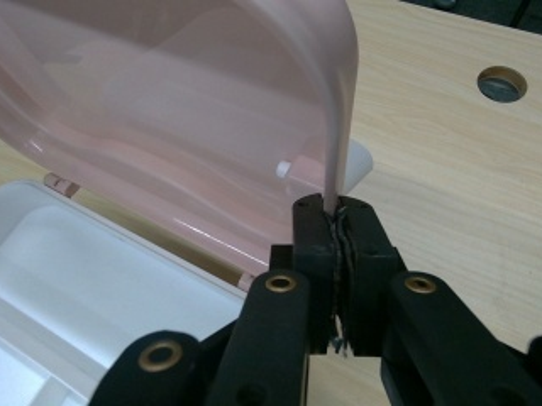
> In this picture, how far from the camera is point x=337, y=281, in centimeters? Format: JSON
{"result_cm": 8.6}
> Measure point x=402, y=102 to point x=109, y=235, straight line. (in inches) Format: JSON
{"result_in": 12.0}
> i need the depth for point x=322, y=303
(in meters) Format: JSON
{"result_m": 0.082}
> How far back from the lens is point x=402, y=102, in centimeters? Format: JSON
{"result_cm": 37.7}
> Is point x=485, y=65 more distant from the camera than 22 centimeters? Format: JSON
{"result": true}
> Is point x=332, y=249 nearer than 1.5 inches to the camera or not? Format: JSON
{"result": false}
